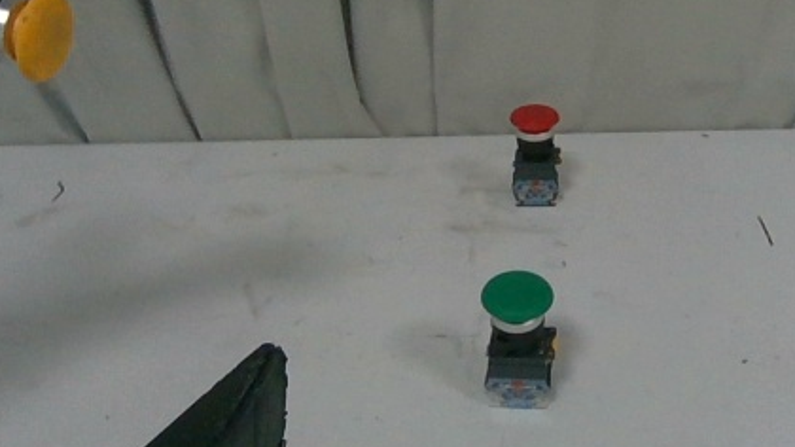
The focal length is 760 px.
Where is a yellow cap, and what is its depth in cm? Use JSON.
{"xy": [38, 36], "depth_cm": 31.0}
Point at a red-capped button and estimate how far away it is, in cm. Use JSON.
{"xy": [530, 120], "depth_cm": 57.5}
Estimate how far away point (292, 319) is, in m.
0.50
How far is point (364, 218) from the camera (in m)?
0.60
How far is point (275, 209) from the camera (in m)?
0.61
